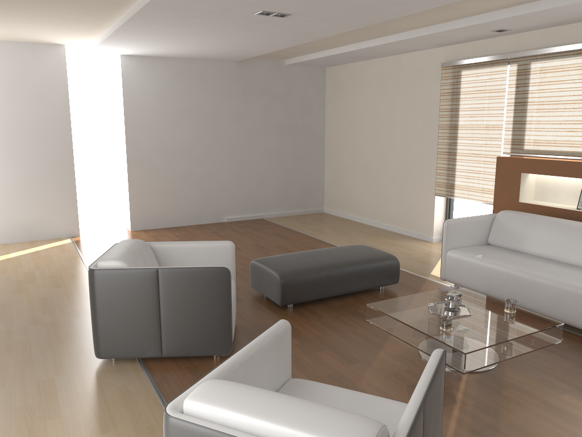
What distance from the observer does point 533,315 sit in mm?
3372

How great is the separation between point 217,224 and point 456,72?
411 centimetres

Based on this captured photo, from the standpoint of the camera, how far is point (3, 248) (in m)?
6.42

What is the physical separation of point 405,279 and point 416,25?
269 cm

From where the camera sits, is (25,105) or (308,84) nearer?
(25,105)

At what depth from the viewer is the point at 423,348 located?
3.11 meters

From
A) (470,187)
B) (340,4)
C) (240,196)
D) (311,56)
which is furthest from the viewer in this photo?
(240,196)

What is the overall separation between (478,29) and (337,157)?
3.71 m

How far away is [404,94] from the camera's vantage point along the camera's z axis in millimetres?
7005

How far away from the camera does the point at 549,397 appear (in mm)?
2924

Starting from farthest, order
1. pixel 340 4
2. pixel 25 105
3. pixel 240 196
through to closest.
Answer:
1. pixel 240 196
2. pixel 25 105
3. pixel 340 4

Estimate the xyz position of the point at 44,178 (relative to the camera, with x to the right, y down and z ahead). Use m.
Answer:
(-3.33, -0.53, 6.80)

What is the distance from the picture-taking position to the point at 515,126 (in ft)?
18.0

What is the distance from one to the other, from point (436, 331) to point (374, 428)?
180 cm

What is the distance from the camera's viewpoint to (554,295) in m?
3.88

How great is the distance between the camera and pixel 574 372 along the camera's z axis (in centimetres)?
322

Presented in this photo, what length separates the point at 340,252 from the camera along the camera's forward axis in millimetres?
4813

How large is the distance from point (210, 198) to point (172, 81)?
6.08 ft

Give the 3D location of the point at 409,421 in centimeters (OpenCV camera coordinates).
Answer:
(36, 62, 155)

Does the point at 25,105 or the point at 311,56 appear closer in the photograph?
the point at 25,105

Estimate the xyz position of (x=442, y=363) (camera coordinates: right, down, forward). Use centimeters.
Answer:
(60, 57, 199)

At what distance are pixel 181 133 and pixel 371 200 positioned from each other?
122 inches

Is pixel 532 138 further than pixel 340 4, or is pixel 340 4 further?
pixel 532 138
